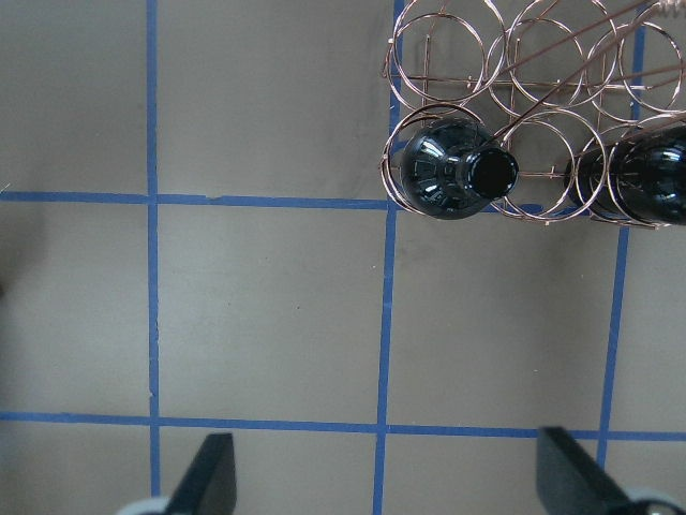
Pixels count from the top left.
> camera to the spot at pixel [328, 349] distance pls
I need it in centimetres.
I'd estimate 52.5 centimetres.
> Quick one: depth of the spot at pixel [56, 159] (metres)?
Close to 0.503 metres.
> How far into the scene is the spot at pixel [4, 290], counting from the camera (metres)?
The camera is 0.521 metres from the spot at pixel [4, 290].
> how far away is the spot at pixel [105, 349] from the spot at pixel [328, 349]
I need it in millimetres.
About 238 millimetres.
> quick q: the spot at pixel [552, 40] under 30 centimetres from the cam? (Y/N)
N
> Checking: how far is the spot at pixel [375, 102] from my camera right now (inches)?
Roughly 19.4 inches.
